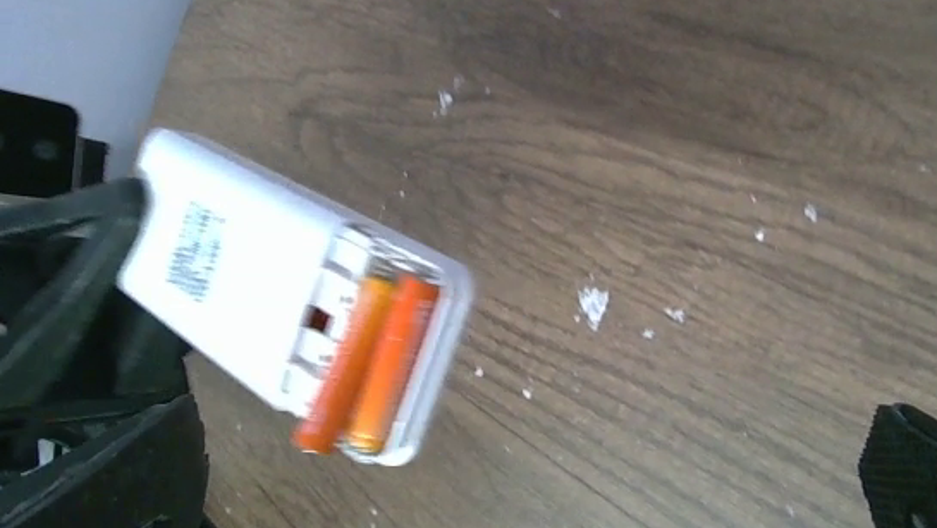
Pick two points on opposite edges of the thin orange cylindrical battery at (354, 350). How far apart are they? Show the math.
Actual size ≈ 4.4 cm
Edge pixels: (309, 451), (387, 278)
Size in pixels = √((387 − 309)² + (451 − 278)²) = 190 px
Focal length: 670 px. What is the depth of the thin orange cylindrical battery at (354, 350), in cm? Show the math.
Distance = focal length × actual size / size in pixels = 670 × 4.4 / 190 = 15.5 cm
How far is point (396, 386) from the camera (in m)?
0.16
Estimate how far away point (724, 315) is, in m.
0.30
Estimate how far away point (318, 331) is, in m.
0.17
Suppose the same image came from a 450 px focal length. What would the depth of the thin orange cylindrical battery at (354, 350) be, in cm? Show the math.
Distance = focal length × actual size / size in pixels = 450 × 4.4 / 190 = 10.4 cm
